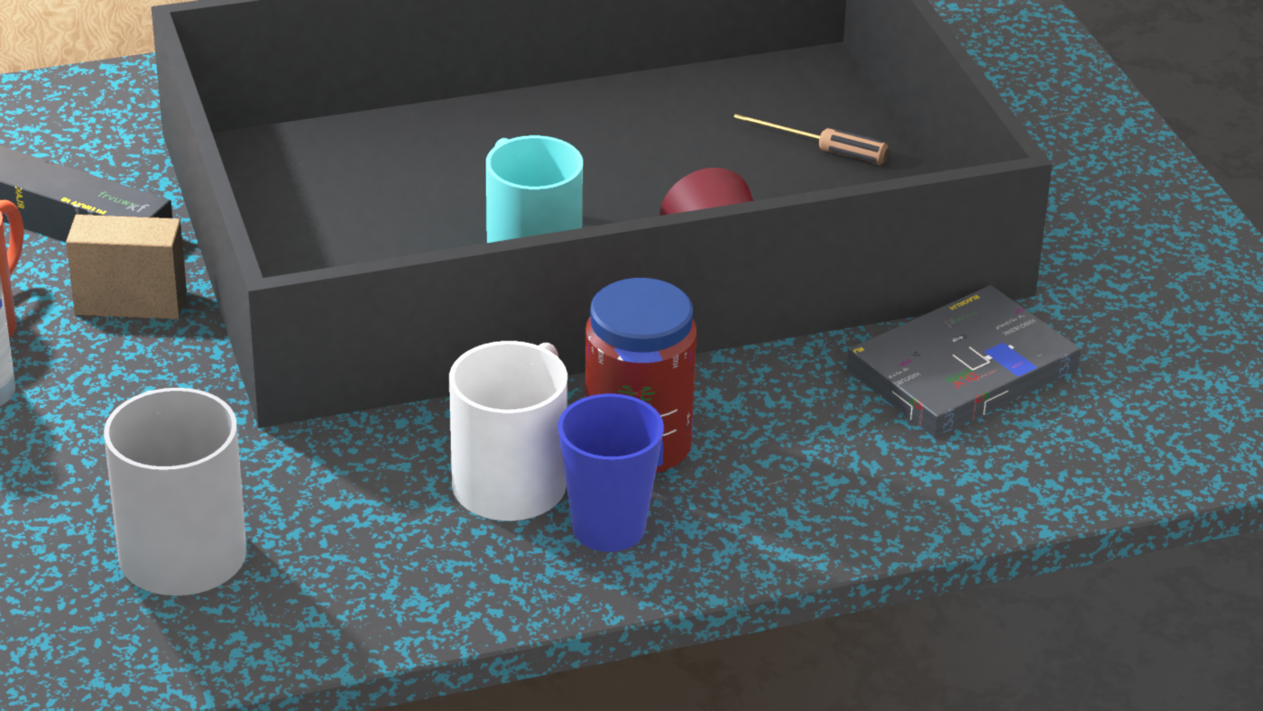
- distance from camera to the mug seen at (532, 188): 2.2 m.
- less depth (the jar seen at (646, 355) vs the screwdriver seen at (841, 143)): The jar.
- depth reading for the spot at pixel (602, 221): 2.3 m.
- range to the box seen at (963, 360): 2.1 m.
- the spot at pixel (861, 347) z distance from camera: 2.1 m.
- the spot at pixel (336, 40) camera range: 2.4 m.
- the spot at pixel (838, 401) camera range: 2.1 m.
